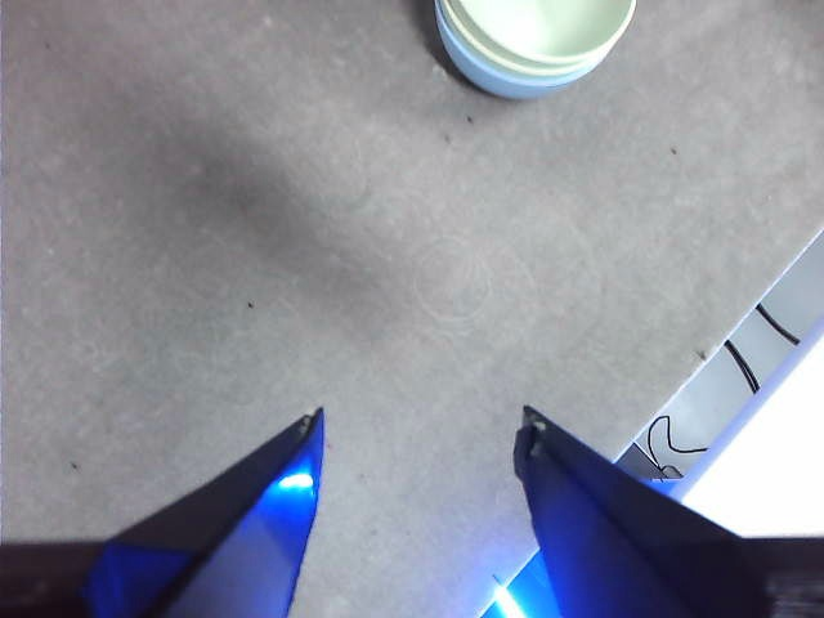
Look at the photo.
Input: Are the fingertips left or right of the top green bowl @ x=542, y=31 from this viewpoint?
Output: left
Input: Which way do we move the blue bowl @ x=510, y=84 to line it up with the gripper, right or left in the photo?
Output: left
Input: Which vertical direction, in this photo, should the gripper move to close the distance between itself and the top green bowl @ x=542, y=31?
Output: up
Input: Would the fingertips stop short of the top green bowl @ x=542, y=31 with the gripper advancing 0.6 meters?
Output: no
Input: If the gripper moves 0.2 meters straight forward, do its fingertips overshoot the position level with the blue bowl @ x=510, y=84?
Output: no
